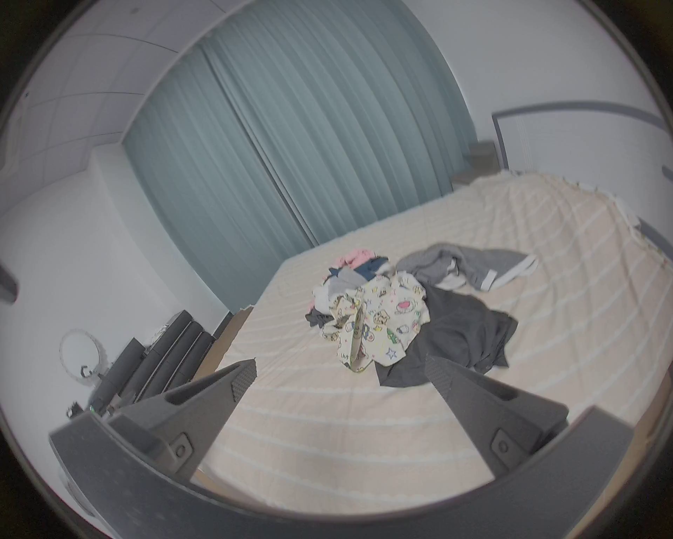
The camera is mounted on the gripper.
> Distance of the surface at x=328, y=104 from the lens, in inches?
Roughly 43.0 inches.
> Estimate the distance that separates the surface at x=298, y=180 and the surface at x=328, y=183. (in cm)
Roughly 25.0 centimeters.
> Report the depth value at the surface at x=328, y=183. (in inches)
Roughly 55.9 inches.
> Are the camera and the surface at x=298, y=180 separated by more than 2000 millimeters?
No.
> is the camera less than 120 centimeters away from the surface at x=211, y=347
No.
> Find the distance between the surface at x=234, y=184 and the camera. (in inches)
Roughly 56.9 inches.
